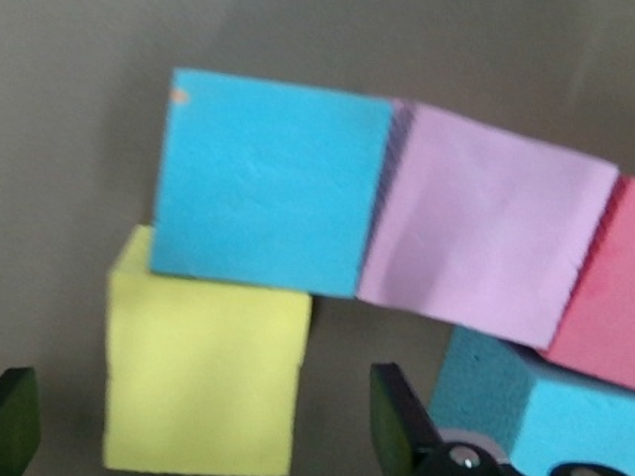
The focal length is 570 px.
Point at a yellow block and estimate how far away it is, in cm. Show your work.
Pixel: (204, 353)
Opposite edges: (107, 346), (301, 362)
Span in the image = sqrt((301 - 107)**2 + (362 - 346)**2) = 195 px
Actual span ~ 5.7 cm
Depth = focal length * actual span / span in the image = 570 * 5.7 / 195 = 16.7 cm
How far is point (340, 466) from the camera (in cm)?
24.3
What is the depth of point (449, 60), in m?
0.215
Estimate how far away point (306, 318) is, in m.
0.164
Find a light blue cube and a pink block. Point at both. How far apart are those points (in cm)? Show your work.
Light blue cube: at (272, 163), depth ~ 15.6 cm
Pink block: at (490, 210), depth ~ 16.0 cm
Offset across the image ~ 6.3 cm
Depth offset = 16.0 - 15.6 = 0.4 cm
Total distance = sqrt(offset across the image**2 + depth offset**2) = sqrt(6.3**2 + 0.4**2) = 6.3 cm
